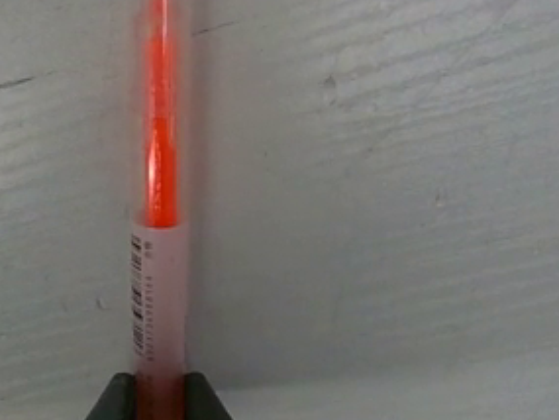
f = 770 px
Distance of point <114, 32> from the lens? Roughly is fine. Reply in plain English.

Approximately 12 centimetres.

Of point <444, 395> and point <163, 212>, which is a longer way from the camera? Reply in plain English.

Point <444, 395> is farther.

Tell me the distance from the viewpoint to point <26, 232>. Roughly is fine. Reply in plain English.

I'd estimate 13 centimetres.

